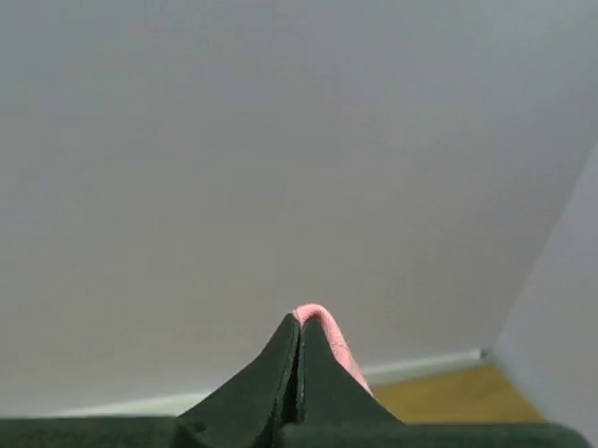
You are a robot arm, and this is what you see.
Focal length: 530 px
Distance, the spot at 257,64 to the spot at 571,169? In centimetres, please. Somewhere around 58.1 centimetres.
Which object has the greater depth, the spot at 305,356 or the spot at 462,374? The spot at 462,374 sits farther back.
How far is the spot at 462,374 located from the spot at 172,176? In centimetres, please. Around 63.7 centimetres, point to point.
Say the depth of the spot at 158,169. In centimetres, please. Roughly 57.4 centimetres from the viewpoint.
Find the depth of the spot at 571,169. In centimetres, please. Close to 85.8 centimetres.
How far away from the viewer does the spot at 257,64 sit? In centimetres, please. Roughly 55.9 centimetres.
Estimate the camera's range to the spot at 224,112. In centimetres, please. I'd estimate 57.2 centimetres.
Would you say the spot at 172,176 sits under 30 centimetres away from the camera? no
